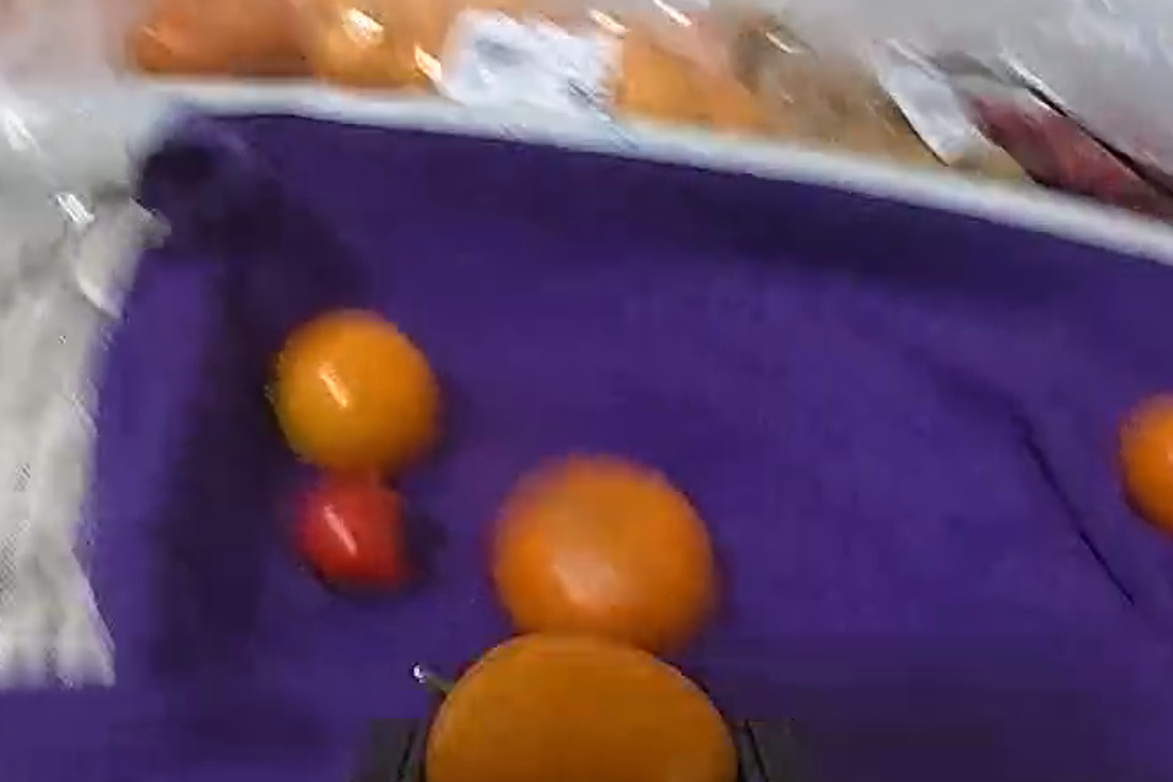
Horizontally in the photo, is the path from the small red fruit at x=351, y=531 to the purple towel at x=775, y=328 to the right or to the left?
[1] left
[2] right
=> 2
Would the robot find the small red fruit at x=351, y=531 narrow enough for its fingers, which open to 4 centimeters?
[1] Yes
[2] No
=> 1
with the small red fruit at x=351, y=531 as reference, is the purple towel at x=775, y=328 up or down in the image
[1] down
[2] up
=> 2
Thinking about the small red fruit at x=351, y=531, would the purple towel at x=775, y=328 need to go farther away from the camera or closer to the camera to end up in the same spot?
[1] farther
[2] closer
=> 2
